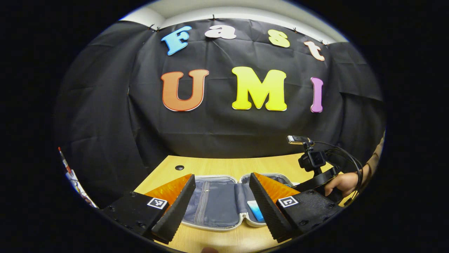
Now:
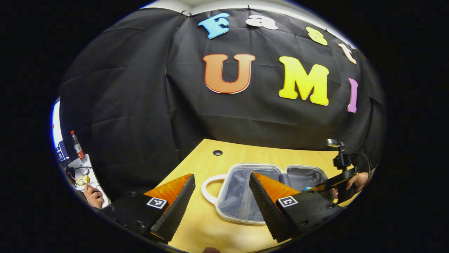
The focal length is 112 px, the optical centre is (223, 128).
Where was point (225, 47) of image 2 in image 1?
[182, 63]
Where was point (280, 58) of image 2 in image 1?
[233, 69]
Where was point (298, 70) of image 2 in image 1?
[251, 79]
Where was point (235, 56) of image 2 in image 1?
[190, 72]
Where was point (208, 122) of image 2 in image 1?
[169, 140]
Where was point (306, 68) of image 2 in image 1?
[260, 76]
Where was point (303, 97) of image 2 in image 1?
[258, 106]
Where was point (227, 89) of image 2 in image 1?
[182, 107]
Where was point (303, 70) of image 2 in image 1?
[257, 79]
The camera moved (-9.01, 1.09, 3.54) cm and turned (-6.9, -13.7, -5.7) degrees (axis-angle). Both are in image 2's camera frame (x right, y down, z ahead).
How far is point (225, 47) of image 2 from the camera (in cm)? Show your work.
Same point in image 1: (182, 63)
Lens distortion: too large to triangulate
Depth by eye ≈ 50.8 cm
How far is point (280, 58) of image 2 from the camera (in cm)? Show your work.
Same point in image 1: (233, 69)
Lens distortion: too large to triangulate
Depth by eye ≈ 44.6 cm
